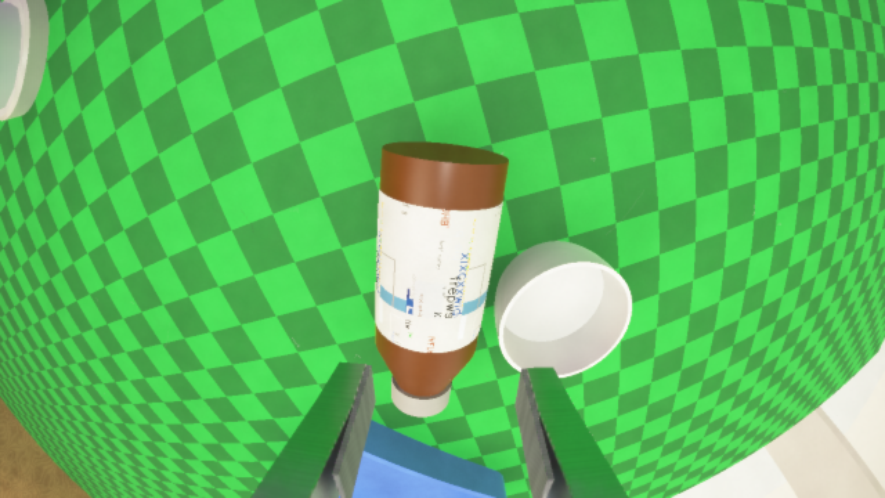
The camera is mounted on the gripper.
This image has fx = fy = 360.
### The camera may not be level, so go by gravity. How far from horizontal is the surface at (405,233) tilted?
30°.

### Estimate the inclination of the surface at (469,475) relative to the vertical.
0°.

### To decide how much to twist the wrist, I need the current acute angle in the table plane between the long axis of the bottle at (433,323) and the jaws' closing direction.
85°.

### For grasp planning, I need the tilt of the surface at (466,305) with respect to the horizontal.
34°.

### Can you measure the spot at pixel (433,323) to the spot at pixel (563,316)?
8.3 cm.

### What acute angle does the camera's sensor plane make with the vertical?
66°.

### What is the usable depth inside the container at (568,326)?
2.5 cm.

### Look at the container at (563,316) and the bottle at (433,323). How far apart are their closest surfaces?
0.7 cm.

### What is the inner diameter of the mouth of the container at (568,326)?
6.0 cm.

